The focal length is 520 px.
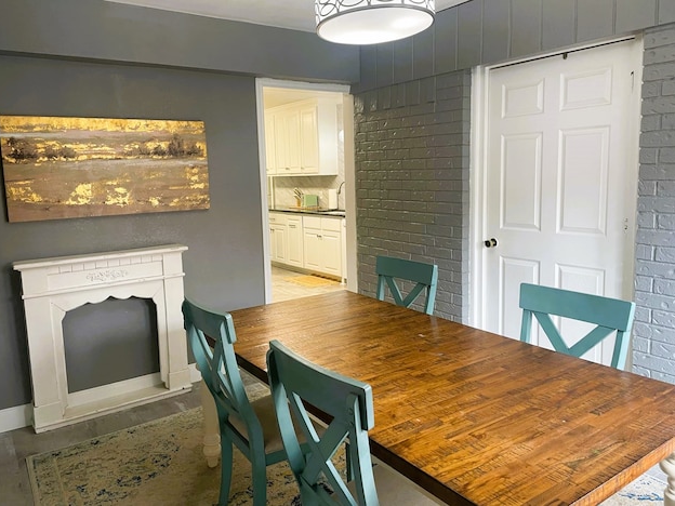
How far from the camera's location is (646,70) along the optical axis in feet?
8.07

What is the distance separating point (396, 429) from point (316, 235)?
5.48 meters

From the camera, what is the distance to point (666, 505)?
1.39m

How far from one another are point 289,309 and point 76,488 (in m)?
1.27

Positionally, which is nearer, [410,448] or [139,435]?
[410,448]

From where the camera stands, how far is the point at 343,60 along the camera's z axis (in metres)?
3.95

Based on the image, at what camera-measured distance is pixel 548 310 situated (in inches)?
79.6

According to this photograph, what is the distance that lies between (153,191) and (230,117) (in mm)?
775

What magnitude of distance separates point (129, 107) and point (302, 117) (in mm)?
3728

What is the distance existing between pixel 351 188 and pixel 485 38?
164 centimetres

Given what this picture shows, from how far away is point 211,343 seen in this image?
2.06 m

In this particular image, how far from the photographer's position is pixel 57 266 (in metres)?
2.91

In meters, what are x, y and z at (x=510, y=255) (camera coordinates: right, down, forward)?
(1.10, 0.02, 3.33)

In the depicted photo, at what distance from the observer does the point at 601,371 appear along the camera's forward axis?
1.62m

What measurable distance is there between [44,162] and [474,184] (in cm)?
261

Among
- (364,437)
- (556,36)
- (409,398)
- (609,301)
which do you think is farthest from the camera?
(556,36)

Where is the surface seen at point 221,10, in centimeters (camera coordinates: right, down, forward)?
(-71, -148, 318)

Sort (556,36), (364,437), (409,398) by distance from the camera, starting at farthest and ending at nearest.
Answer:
1. (556,36)
2. (409,398)
3. (364,437)

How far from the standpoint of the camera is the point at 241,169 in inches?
147

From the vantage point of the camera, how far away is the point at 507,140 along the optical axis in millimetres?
3264

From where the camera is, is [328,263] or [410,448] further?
[328,263]

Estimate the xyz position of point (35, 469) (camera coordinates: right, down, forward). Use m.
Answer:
(-1.48, 1.06, 2.54)

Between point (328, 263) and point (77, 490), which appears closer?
point (77, 490)
